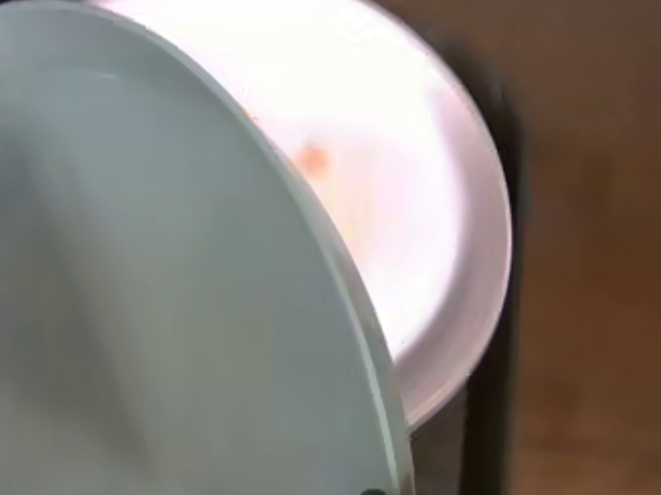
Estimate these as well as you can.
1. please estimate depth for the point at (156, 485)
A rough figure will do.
approx. 5 inches
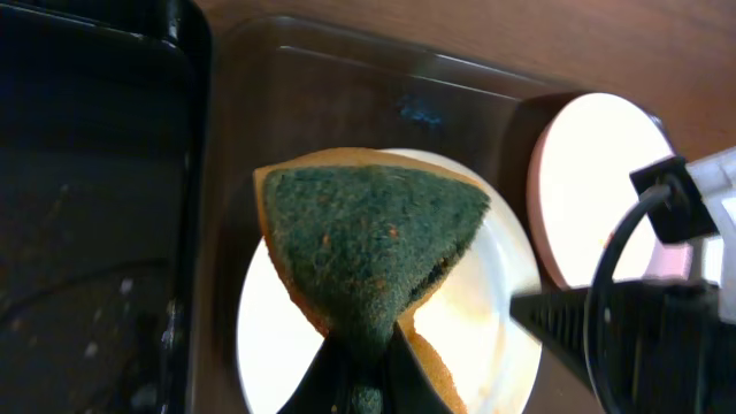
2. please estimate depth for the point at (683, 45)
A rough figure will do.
approx. 17 inches
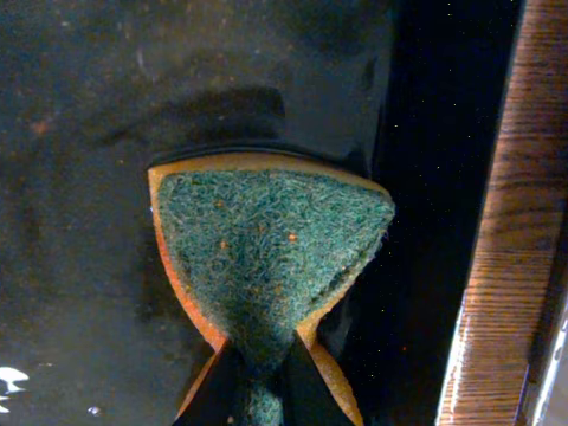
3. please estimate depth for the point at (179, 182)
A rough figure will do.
approx. 3 inches
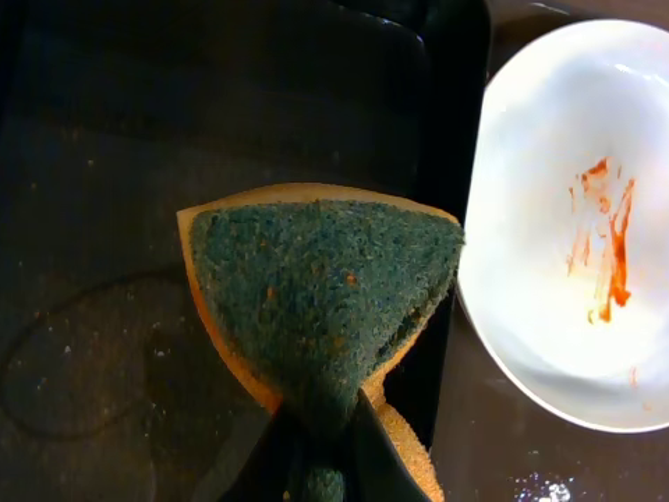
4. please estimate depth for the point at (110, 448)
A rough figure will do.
approx. 7 inches
